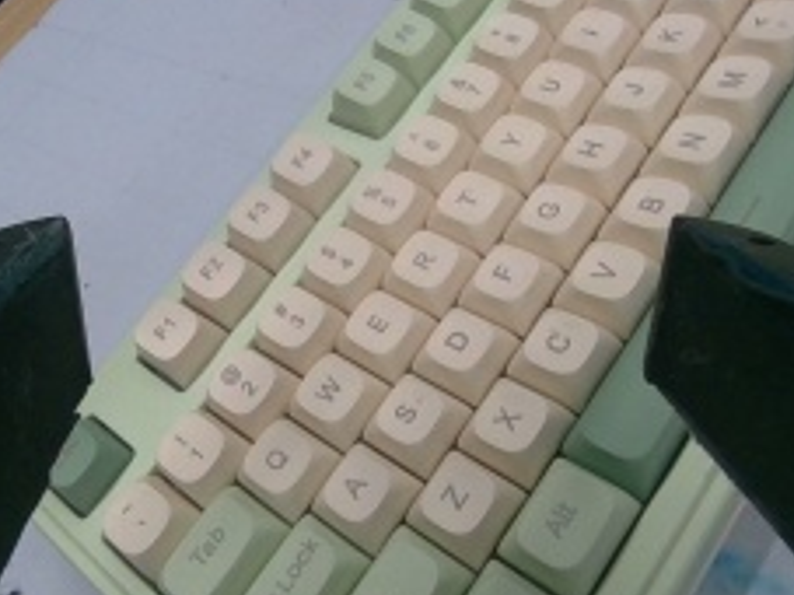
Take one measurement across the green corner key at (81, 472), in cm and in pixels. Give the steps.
Real span ≈ 1.8 cm
Edges: (62, 498), (110, 434)
Apparent span = √((110 − 62)² + (498 − 434)²) = 80 px
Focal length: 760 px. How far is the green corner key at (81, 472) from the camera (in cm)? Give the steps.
Distance = focal length × real span / apparent span = 760 × 1.8 / 80 = 17.1 cm
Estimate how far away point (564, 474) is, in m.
0.14
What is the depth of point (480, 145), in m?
0.19
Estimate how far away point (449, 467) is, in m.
0.15
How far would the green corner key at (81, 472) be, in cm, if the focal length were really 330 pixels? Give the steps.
Distance = focal length × real span / apparent span = 330 × 1.8 / 80 = 7.4 cm
